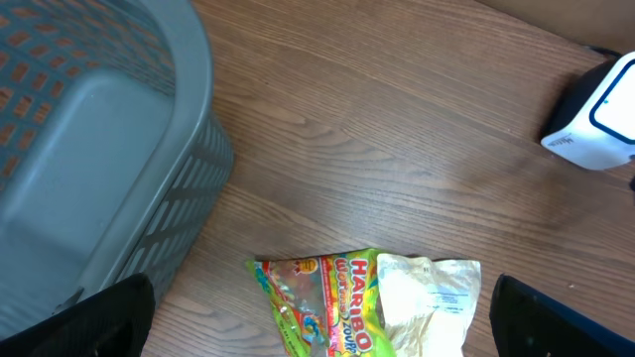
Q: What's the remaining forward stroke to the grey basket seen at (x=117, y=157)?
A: Roughly 0.331 m ahead of the tips.
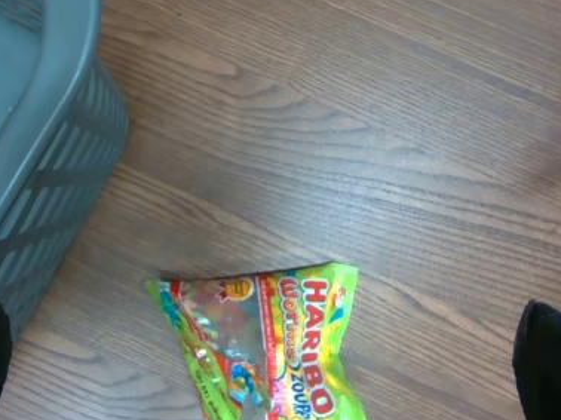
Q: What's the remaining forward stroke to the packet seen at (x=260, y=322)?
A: Roughly 0.219 m ahead of the tips.
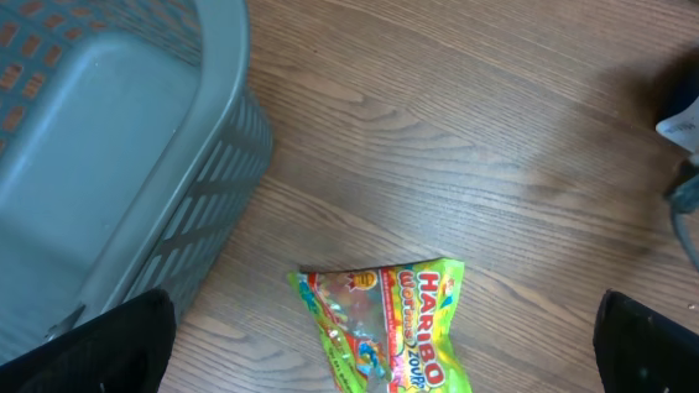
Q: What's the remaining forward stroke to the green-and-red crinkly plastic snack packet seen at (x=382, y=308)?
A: Roughly 0.219 m ahead of the tips.
